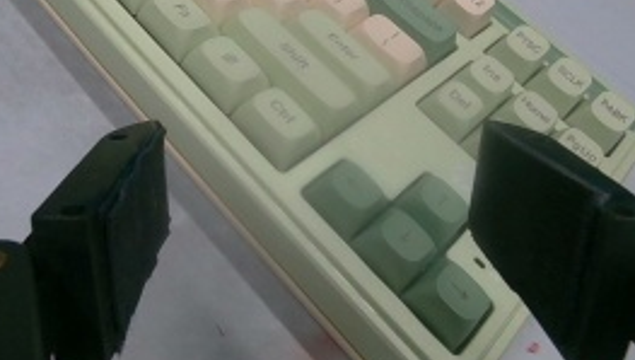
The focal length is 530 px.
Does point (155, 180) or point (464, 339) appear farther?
point (464, 339)

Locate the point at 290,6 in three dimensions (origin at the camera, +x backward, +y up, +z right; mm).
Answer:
(-176, 60, -9)

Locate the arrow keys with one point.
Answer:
(402,233)

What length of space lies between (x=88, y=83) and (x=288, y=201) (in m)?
0.08

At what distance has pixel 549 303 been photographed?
8.3cm

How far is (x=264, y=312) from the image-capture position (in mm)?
148

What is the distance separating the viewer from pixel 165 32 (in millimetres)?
156

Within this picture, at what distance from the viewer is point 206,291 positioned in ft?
0.47

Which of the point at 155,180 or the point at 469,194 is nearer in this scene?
the point at 155,180

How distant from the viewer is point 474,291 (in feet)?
0.47

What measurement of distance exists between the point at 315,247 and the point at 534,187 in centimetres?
6.7

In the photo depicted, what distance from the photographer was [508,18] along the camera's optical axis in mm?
220

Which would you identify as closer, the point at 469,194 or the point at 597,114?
the point at 469,194

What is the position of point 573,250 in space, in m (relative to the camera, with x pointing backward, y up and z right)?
(-0.077, -0.010, 0.036)

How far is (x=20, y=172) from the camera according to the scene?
14.2cm

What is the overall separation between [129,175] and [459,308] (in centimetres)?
9.3

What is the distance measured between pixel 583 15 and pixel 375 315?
26.4 cm

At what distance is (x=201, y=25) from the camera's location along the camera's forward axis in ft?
0.51
